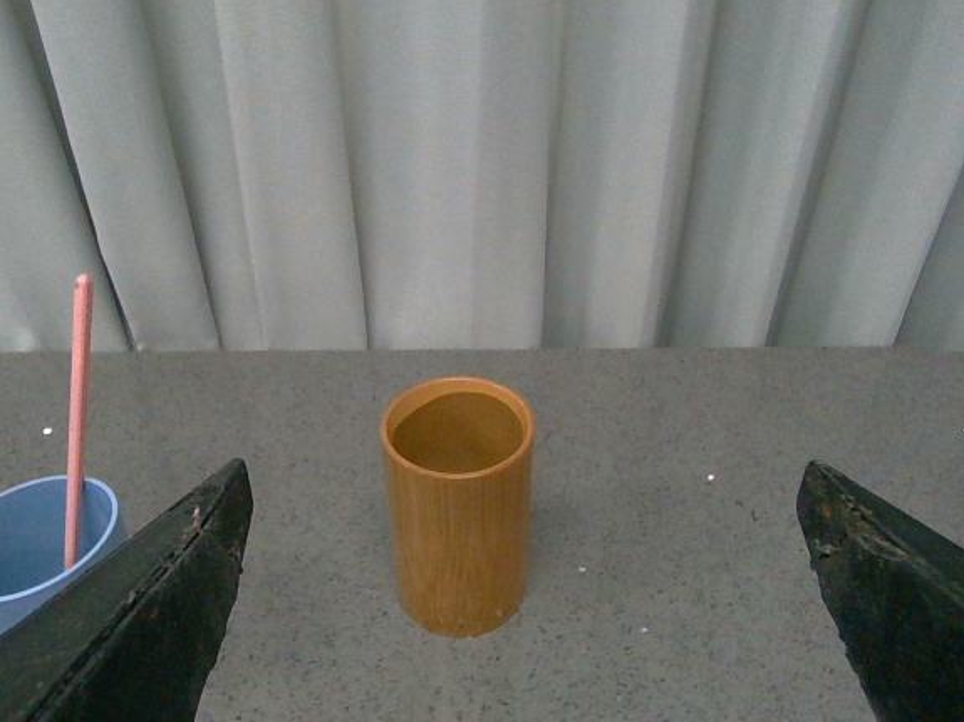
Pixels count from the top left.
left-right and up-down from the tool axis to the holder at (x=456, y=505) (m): 0.01 left; 0.17 down
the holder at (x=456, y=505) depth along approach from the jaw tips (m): 0.16
